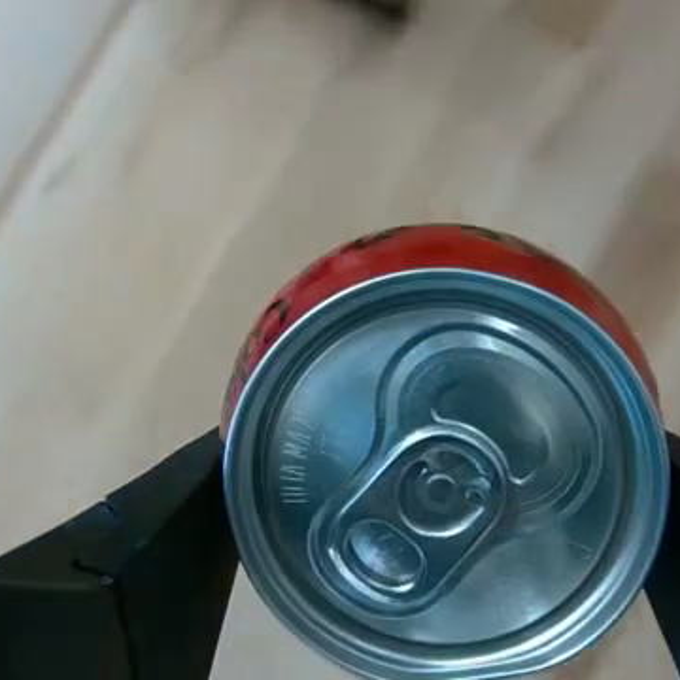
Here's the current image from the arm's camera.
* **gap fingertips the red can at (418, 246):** 4.5 cm
